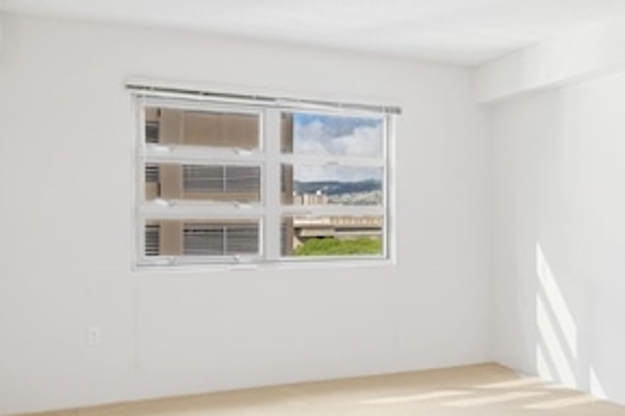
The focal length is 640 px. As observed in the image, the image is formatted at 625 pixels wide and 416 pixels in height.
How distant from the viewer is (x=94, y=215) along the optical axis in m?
4.14

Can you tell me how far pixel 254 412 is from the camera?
3923 mm

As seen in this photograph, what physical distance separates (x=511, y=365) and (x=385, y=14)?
2.92 meters

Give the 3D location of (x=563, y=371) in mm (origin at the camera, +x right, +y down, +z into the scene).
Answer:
(1809, 1181, 4503)

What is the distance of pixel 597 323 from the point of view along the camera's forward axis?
4191 mm

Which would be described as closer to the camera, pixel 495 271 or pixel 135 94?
pixel 135 94

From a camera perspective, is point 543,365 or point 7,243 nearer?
point 7,243

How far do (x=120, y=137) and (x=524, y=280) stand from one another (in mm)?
3131

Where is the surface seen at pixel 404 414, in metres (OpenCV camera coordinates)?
(0.57, 1.27, 3.86)

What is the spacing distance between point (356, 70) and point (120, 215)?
202 centimetres

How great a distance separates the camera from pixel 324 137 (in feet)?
16.1

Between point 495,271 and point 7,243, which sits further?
point 495,271

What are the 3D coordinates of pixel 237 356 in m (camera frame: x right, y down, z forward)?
(-0.51, 1.04, 4.45)

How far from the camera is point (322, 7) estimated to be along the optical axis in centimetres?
381

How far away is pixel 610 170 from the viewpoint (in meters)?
4.10

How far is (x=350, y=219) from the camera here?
16.3 feet

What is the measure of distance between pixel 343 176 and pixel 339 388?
5.25 feet

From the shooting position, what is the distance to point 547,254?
4614mm

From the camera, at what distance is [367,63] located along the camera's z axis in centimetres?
484

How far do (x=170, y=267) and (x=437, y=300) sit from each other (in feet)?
6.90

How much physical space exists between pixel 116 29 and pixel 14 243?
1.51m
